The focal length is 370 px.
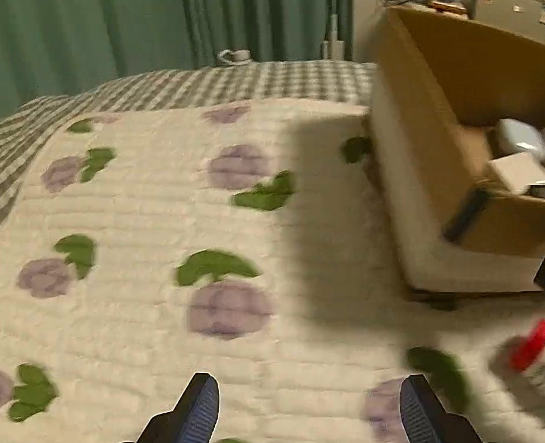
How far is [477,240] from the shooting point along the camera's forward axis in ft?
0.471

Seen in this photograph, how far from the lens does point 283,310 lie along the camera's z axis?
0.662 feet

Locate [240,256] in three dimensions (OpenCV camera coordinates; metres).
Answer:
(-0.020, 0.021, 0.227)

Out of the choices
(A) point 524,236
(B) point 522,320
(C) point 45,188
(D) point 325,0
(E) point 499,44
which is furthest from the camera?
(D) point 325,0

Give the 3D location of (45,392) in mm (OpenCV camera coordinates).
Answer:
(-133, 89, 163)

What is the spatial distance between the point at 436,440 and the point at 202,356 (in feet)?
0.457

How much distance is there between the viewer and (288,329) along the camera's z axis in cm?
19.4

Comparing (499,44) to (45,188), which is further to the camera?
(45,188)

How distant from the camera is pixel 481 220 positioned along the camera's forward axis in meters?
0.132

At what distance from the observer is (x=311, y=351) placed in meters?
0.185

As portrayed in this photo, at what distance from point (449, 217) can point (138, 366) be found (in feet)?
0.571

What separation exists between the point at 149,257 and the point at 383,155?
6.56 inches

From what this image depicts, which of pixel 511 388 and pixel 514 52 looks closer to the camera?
pixel 511 388

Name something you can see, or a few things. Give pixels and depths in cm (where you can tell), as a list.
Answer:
- red cap [534, 345]: 15.7 cm
- open cardboard box [439, 78]

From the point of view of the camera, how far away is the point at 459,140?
5.40 inches

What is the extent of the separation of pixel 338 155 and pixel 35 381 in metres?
0.258

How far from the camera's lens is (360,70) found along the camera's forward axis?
15.02 inches

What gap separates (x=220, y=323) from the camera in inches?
7.73
